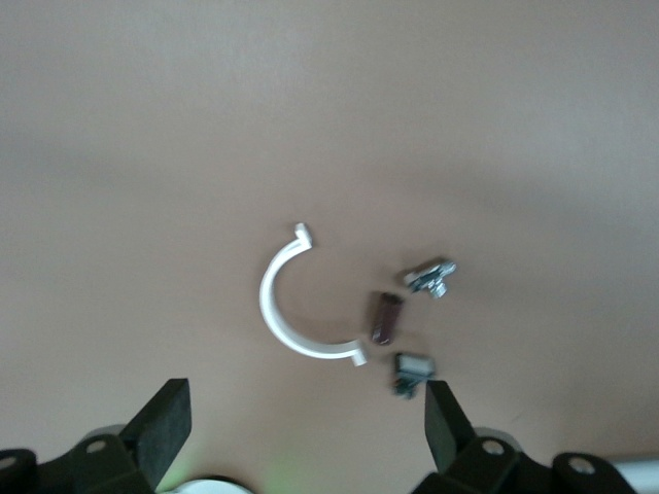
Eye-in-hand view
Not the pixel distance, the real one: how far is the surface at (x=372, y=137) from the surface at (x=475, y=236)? 0.169m.
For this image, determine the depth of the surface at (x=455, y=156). 0.444m.
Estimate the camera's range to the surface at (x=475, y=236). 0.475m.
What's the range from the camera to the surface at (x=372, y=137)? 0.442m.
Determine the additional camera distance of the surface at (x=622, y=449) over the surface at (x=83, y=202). 0.088m.
